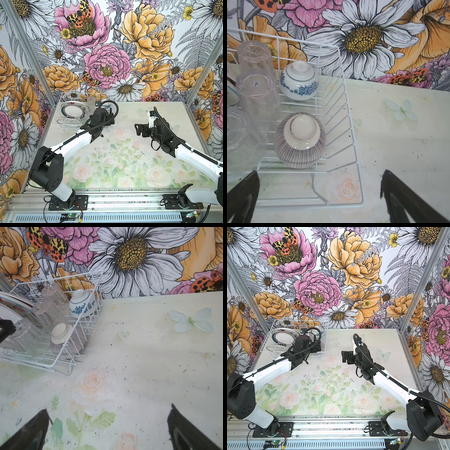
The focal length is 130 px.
**Question:** how much further does the gripper need to advance to be level with the inverted blue-and-white floral bowl near (299, 82)
[centimeters] Leave out the unit.
**Answer:** 24.0

**Question:** Relative to the hand, does the inverted blue-and-white floral bowl near (299, 82) fall on the left or right?
**Answer:** left

